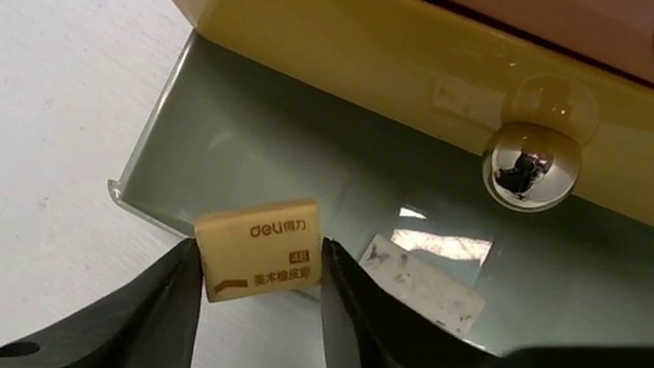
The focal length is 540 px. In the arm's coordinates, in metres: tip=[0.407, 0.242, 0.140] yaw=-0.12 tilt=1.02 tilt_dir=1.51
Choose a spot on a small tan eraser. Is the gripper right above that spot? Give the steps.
Small tan eraser: at (263, 248)
Where the gripper would land: (260, 253)
Offset right in the picture ≈ 0.002 m
Offset up in the picture ≈ 0.001 m
Picture right, in the arm's axes = (cos(yaw), sin(yaw)) = (cos(-0.12), sin(-0.12)) = (0.993, -0.120)
Picture up, in the arm's axes = (-sin(yaw), cos(yaw)) = (0.120, 0.993)
Move = offset right × picture right + offset up × picture up = 0.002 × (0.993, -0.120) + 0.001 × (0.120, 0.993) = (0.002, 0.001) m
Target = tip + move = (0.407, 0.242) + (0.002, 0.001) = (0.409, 0.243) m
Distance to move = √(0.002² + 0.001²) = 0.002 m
Lined up (within 0.02 m)? 0.002 < 0.02, so yes
